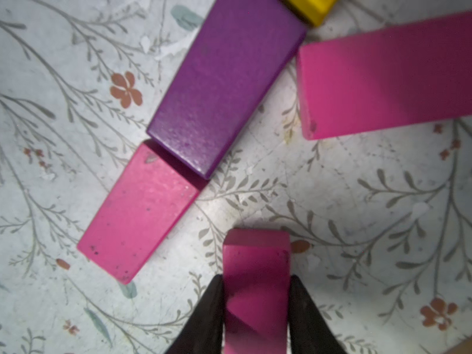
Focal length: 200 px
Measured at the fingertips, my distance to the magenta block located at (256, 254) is 0.026 m.
